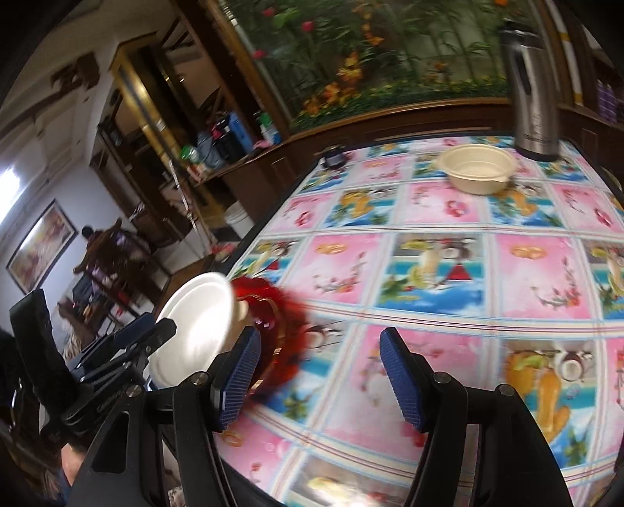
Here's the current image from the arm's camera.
Depth of the point at [333, 220] from the viewer, in cm? No need to be exact.
Estimated at 43 cm.
Depth of the point at [280, 148] from the viewer, in cm? No need to be exact.
Estimated at 144 cm.
Depth of the point at [351, 405] from the viewer, in cm? No need to be exact.
Estimated at 20 cm.
Depth of the point at [262, 120] from the viewer, in cm? No need to be exact.
Estimated at 134 cm.
